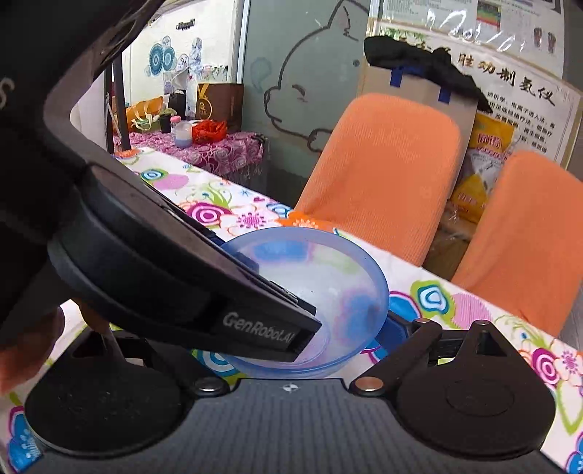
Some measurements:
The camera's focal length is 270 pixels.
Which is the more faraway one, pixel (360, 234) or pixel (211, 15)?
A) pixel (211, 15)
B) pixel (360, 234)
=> A
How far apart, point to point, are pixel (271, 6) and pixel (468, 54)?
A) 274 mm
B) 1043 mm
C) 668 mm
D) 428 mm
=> B
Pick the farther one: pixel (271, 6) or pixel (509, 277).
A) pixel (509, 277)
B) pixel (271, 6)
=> B
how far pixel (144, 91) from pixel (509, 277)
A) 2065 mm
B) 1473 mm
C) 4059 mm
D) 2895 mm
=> D
